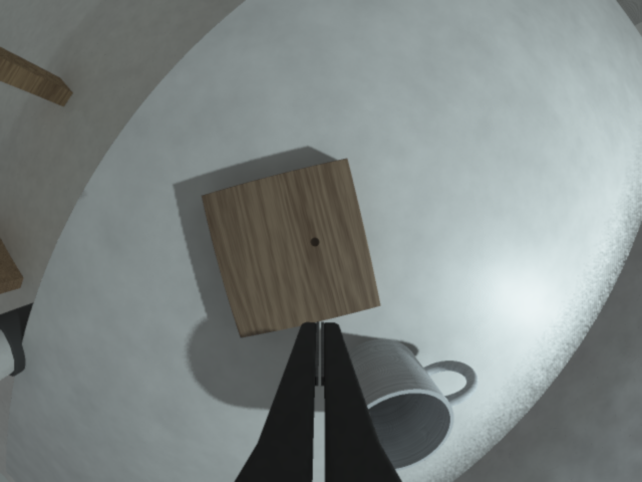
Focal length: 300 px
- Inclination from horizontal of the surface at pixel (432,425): 90°
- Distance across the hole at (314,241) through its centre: 0.7 centimetres
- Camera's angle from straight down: 5°
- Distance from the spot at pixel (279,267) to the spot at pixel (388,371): 11.2 centimetres
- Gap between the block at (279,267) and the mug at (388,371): 3.8 centimetres
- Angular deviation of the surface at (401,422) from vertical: 0°
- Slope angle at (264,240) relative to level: 0°
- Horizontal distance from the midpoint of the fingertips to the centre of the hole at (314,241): 2.6 centimetres
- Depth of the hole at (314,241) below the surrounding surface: 0.5 centimetres
